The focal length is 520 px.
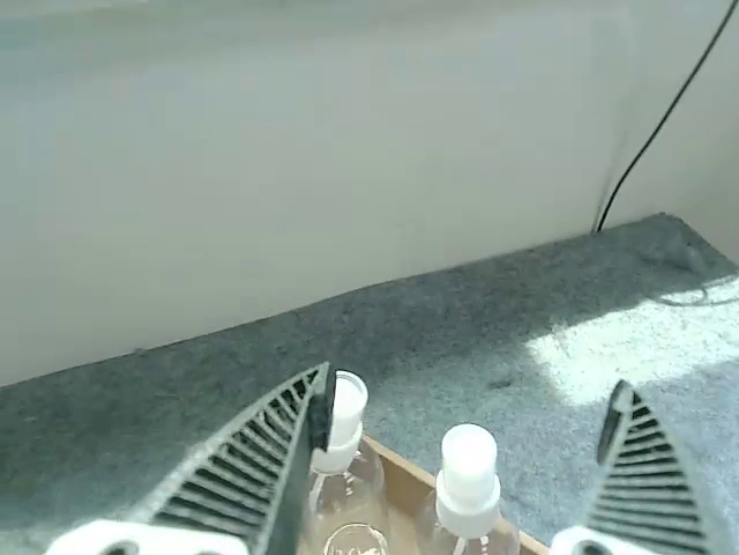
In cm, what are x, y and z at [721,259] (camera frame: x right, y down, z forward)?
(28.3, -1.6, 43.8)

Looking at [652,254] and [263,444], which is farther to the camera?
[652,254]

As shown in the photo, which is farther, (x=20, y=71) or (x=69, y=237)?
(x=69, y=237)

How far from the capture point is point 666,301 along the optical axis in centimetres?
40.7

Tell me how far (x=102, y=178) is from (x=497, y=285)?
0.298m

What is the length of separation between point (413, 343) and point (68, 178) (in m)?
0.249

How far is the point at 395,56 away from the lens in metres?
0.321

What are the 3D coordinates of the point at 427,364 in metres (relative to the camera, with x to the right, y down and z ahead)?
(0.032, 0.062, 0.374)

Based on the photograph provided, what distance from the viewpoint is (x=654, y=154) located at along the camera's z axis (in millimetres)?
438

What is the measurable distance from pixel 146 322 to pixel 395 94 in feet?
0.802

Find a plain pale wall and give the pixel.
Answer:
(346, 139)

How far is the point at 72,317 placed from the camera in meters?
0.369

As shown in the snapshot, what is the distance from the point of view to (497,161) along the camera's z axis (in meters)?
0.394

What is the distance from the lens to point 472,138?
14.75 inches

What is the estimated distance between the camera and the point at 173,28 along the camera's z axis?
0.276 m

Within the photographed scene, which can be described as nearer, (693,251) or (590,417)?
(590,417)

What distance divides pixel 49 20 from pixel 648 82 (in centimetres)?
38.9

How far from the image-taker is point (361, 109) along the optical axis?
336 mm

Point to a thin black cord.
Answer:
(643,149)
